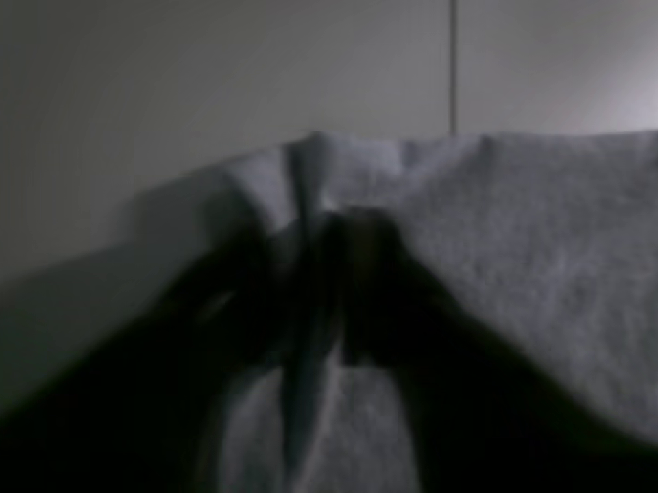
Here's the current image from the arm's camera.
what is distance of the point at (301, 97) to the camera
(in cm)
That's 12.1 centimetres.
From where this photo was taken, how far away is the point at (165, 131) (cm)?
Close to 11.7 centimetres.
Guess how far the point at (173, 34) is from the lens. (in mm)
The depth is 116 millimetres.
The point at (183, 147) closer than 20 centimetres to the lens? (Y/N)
Y
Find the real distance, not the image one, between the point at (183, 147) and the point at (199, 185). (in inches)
About 0.5 inches.
